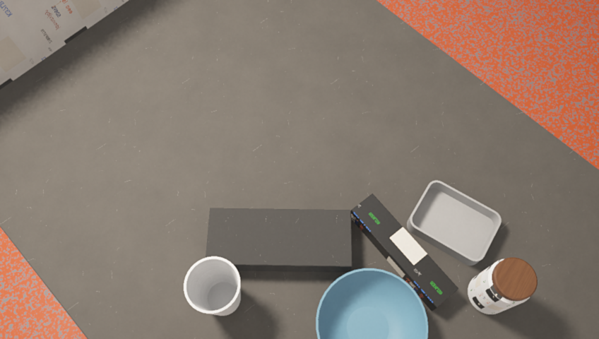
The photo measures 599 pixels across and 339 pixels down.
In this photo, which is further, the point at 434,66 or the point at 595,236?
the point at 434,66

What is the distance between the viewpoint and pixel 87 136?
0.940 m

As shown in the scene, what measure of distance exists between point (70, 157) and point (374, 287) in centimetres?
56.5

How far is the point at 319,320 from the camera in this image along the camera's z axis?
2.528 feet

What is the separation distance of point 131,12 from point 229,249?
1.780 ft

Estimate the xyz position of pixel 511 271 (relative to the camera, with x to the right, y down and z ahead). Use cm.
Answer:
(28.6, 13.8, 71.4)

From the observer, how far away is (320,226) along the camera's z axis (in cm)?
82.6

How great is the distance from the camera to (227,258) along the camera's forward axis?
807mm

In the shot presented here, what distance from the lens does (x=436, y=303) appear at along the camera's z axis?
78.4 cm

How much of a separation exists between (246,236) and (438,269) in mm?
298

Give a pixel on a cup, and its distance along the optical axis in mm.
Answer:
(213, 286), 830 mm

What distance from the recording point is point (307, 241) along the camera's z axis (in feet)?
2.679

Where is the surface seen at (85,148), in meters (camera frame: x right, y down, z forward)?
(-0.377, -0.037, 0.931)

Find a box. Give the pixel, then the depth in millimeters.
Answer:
(281, 239), 818 millimeters

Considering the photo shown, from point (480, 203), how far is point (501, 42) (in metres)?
1.343

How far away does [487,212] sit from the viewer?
2.820 ft

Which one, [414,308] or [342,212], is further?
[342,212]

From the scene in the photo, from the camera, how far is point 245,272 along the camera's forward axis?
84.2cm

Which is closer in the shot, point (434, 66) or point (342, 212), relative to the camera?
point (342, 212)
